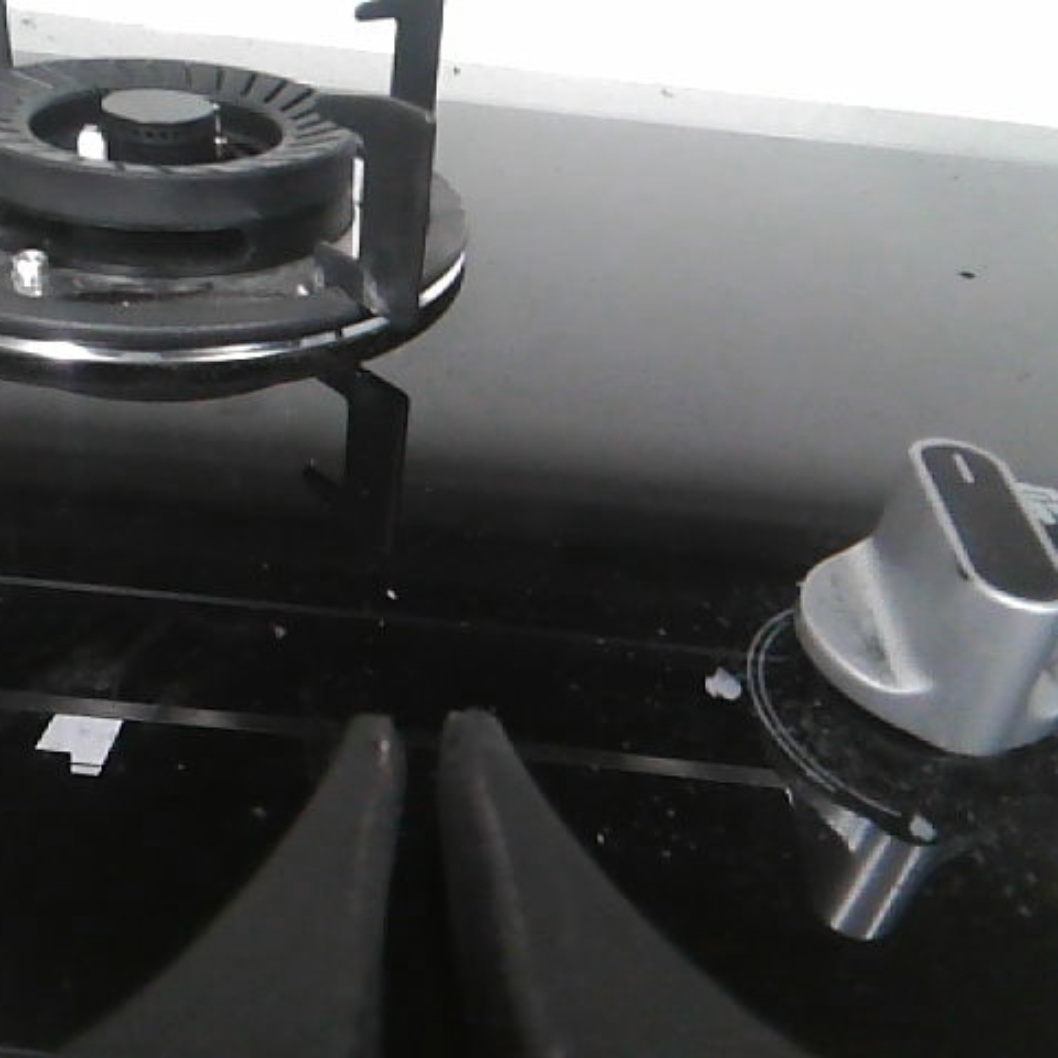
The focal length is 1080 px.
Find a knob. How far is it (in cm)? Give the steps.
Position in the image: (933, 622)
Opposite edges: (877, 717), (1036, 523)
Apparent span = √((1036 − 877)² + (717 − 523)²) = 251 px
Real span ≈ 3.7 cm
Depth = focal length × real span / apparent span = 1080 × 3.7 / 251 = 15.9 cm
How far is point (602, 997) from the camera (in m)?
0.067
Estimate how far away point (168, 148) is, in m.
0.299
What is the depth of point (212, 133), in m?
0.313
